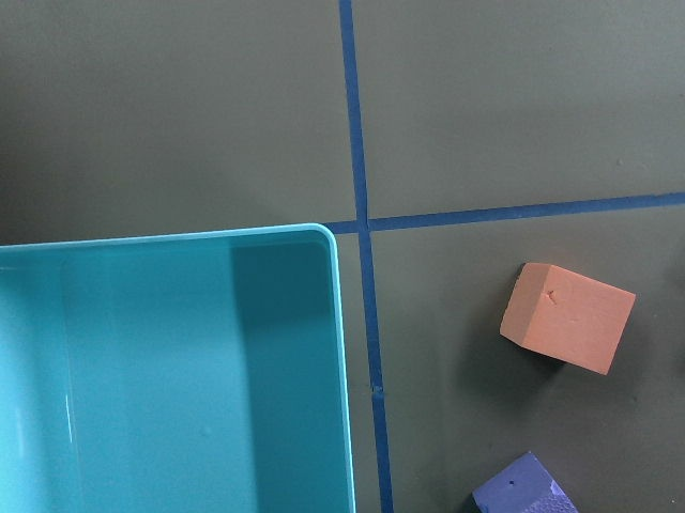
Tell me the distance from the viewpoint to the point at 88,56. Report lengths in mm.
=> 404 mm.
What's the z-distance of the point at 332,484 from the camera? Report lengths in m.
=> 0.41 m.
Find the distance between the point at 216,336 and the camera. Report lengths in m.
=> 0.41 m.
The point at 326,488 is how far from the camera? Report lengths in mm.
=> 410 mm.
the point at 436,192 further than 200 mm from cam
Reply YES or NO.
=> YES.
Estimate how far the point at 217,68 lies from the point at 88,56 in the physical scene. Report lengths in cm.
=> 11 cm.
